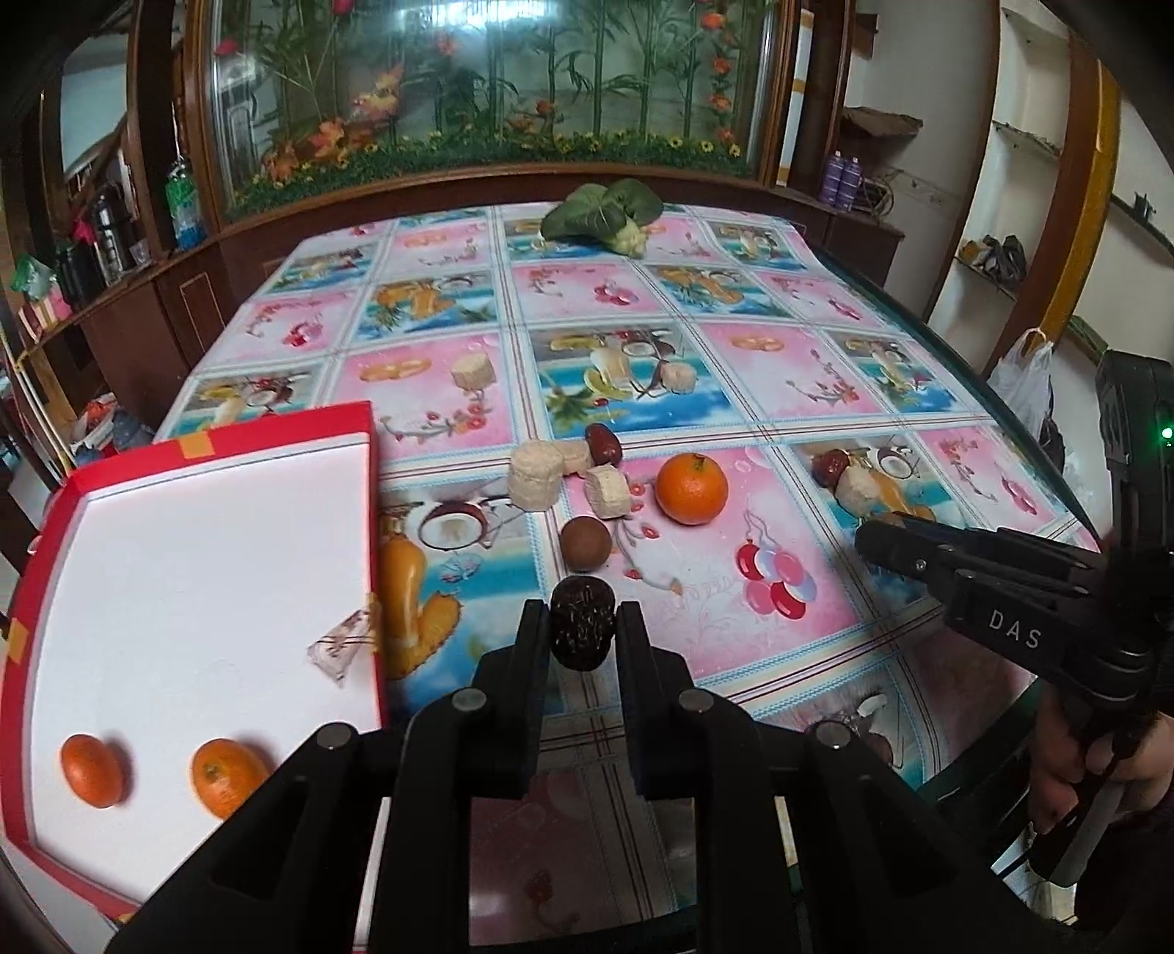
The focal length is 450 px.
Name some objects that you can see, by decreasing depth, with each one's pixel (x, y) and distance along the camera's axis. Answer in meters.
purple bottle: [836, 165], 1.052 m
purple bottle: [852, 177], 1.046 m
green leafy vegetable: [614, 215], 0.435 m
beige cylindrical piece: [678, 377], 0.284 m
beige cylindrical piece: [474, 371], 0.273 m
brown round nut: [828, 467], 0.237 m
brown round nut: [604, 447], 0.233 m
beige cylindrical piece: [577, 459], 0.227 m
beige cylindrical piece: [857, 491], 0.220 m
beige cylindrical piece: [607, 491], 0.205 m
beige cylindrical piece: [535, 475], 0.204 m
brown round nut: [585, 542], 0.186 m

